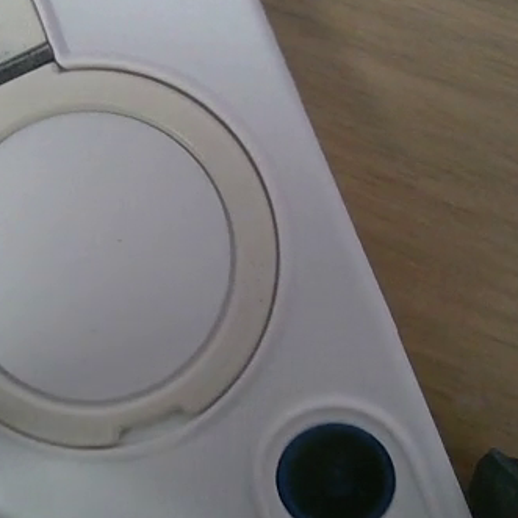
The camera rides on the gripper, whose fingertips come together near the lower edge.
left or right from the gripper to the white phone case located at [69, 424]: Left
